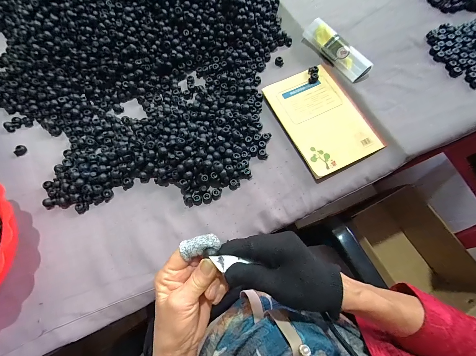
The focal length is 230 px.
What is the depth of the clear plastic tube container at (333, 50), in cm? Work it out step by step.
Edge pixels: (307, 26), (364, 75)
Physical size ≈ 14.8 cm
Size in the image = √((364 - 307)² + (75 - 26)²) = 75 px
Distance = focal length · physical size / size in the image = 230 · 14.8 / 75 = 45.4 cm
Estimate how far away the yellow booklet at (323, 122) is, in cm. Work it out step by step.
Edge pixels: (296, 74), (352, 164)
Physical size ≈ 19.6 cm
Size in the image = √((352 - 296)² + (164 - 74)²) = 106 px
Distance = focal length · physical size / size in the image = 230 · 19.6 / 106 = 42.5 cm
